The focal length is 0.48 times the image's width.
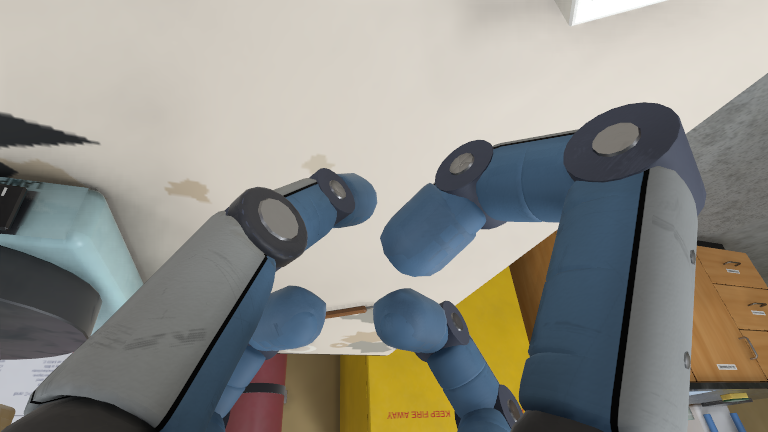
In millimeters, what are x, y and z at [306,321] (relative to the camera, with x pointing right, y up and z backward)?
(-22, -30, -109)

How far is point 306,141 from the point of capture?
25.9 centimetres

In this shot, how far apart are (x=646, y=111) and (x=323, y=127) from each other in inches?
8.19

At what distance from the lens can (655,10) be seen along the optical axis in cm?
19.5

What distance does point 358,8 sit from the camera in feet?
0.609

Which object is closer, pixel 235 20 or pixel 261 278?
pixel 261 278

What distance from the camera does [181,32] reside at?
0.190 metres

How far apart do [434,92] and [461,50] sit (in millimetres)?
30

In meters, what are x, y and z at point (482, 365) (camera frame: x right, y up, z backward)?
(0.033, -0.050, -0.126)

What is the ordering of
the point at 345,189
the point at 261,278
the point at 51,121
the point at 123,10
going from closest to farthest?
1. the point at 261,278
2. the point at 345,189
3. the point at 123,10
4. the point at 51,121

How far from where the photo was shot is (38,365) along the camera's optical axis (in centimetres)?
153.6

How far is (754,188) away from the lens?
2000 mm

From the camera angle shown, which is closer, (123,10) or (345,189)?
(345,189)

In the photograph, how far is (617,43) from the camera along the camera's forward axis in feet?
0.689

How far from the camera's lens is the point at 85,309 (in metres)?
0.307

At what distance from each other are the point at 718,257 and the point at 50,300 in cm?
302.8

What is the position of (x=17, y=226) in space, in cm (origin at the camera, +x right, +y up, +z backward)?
(-24.4, -0.7, -25.2)

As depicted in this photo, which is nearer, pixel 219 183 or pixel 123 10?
pixel 123 10

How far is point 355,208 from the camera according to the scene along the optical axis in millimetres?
121

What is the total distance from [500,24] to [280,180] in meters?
0.184

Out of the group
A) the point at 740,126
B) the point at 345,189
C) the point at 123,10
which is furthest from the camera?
the point at 740,126

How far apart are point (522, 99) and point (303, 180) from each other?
18.6cm

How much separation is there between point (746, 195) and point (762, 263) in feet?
4.297
